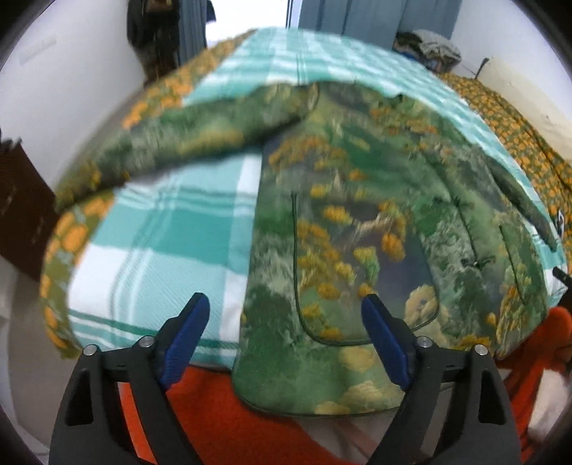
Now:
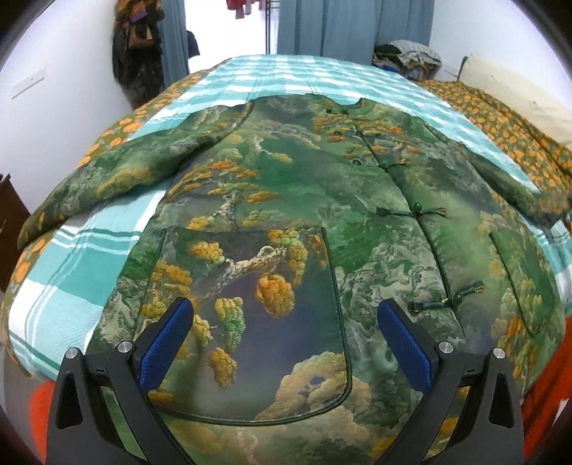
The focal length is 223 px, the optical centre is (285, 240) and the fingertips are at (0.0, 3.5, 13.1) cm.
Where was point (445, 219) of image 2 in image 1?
[473, 211]
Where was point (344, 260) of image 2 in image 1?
[423, 229]
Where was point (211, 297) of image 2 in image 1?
[348, 249]
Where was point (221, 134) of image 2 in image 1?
[304, 112]
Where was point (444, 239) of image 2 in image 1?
[473, 224]
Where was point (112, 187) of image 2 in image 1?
[201, 148]
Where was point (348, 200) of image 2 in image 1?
[417, 187]
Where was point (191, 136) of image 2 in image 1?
[274, 109]
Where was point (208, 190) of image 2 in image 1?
[313, 163]
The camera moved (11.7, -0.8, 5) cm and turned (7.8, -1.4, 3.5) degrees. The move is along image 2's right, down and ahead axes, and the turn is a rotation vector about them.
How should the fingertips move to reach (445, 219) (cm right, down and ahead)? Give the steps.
In image 1: (473, 211)
Lens distortion: too large to triangulate
Depth by eye ≈ 18.7 cm
Right of the camera ≈ 16.7 cm
Down from the camera ≈ -2.2 cm
From the fingertips = (right, down, depth) − fingertips = (16.7, -2.2, 18.7) − (0.0, 3.5, 13.1) = (16.7, -5.7, 5.6) cm
Would the fingertips close on that exact spot? no
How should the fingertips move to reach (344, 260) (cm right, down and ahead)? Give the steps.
In image 1: (423, 229)
Lens distortion: too large to triangulate
Depth by eye ≈ 16.4 cm
Right of the camera ≈ 4.5 cm
Down from the camera ≈ 1.6 cm
From the fingertips = (right, down, depth) − fingertips = (4.5, 1.6, 16.4) − (0.0, 3.5, 13.1) = (4.5, -1.9, 3.3) cm
Would the fingertips close on that exact spot? no
